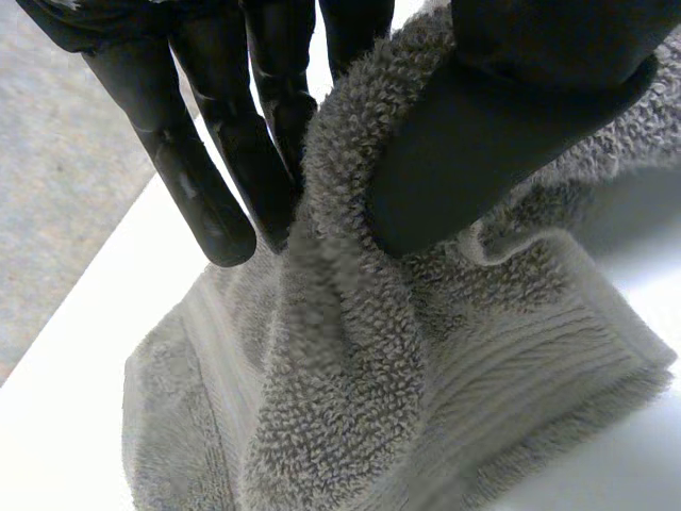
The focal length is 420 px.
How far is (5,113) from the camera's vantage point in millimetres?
506

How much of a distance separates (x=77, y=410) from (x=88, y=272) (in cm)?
26.1

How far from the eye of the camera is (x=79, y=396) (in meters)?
0.39

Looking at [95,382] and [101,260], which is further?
[101,260]

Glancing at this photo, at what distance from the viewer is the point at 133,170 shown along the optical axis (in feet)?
1.99

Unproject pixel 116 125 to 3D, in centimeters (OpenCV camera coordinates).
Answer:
(-31.6, -18.8, 58.1)

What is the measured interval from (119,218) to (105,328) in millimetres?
224

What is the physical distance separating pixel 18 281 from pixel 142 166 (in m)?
0.22

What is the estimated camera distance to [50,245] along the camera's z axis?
565 millimetres

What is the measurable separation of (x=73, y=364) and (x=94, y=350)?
3.6cm

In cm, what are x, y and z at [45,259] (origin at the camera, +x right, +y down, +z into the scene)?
(-40.4, 0.0, 56.5)

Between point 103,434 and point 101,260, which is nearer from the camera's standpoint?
point 103,434

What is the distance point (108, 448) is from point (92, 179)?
0.41 m

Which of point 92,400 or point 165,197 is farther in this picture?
point 165,197

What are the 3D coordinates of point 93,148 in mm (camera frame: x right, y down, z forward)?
(-342, -152, 570)

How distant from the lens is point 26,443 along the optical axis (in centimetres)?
41.2

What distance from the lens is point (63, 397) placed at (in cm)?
41.2

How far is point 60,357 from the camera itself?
47.7cm

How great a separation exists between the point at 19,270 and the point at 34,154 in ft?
0.51

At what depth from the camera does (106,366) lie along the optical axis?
0.39m

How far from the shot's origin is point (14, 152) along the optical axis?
0.52 meters
